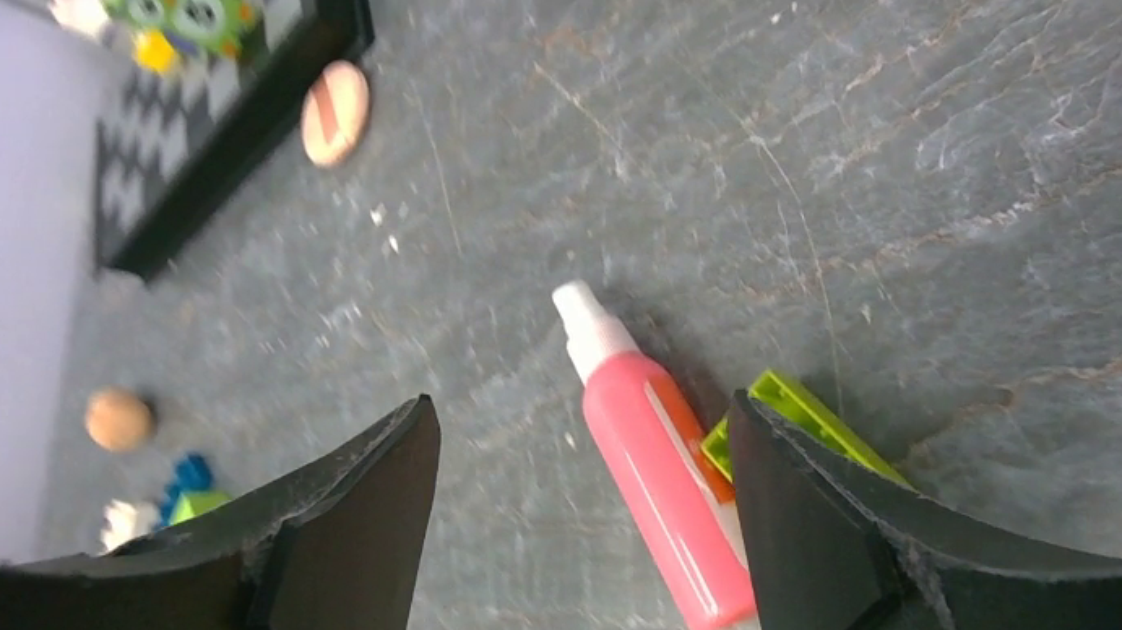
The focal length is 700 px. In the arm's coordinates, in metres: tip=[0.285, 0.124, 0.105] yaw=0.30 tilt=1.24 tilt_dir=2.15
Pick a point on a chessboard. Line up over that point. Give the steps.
Chessboard: at (194, 124)
Spot straight below the gripper: (769, 445)
Error right in the image ≈ -0.368 m
Error up in the image ≈ 0.230 m
Image right, in the arm's axes = (cos(yaw), sin(yaw)) = (cos(0.30), sin(0.30)) = (0.955, 0.296)
Image up, in the arm's axes = (-sin(yaw), cos(yaw)) = (-0.296, 0.955)
Move = error right × image right + error up × image up = -0.368 × (0.955, 0.296) + 0.230 × (-0.296, 0.955) = (-0.420, 0.111) m
New position = tip + move = (0.285, 0.124) + (-0.420, 0.111) = (-0.135, 0.235) m
Length of the move = √((-0.420)² + 0.111²) = 0.434 m
Lined up already (within 0.02 m)? 0.434 ≥ 0.02, so no
